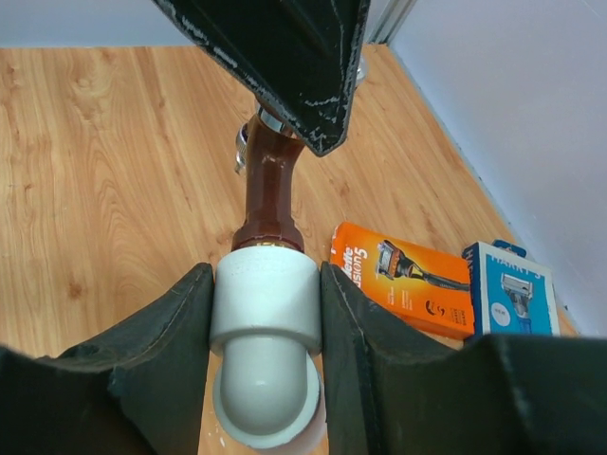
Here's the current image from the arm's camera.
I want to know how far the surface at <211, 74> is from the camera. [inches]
23 in

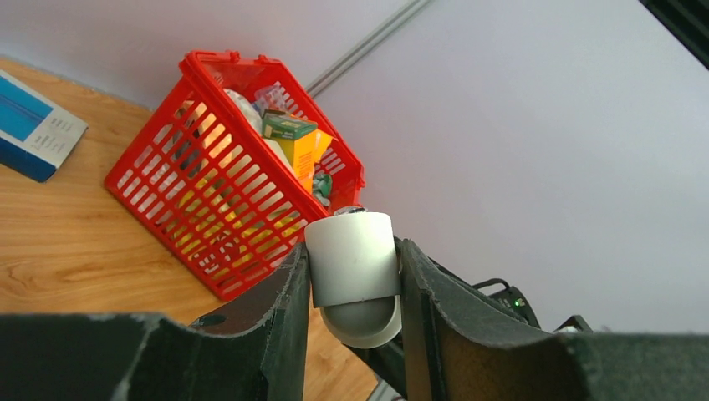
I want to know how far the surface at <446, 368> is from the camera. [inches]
3 in

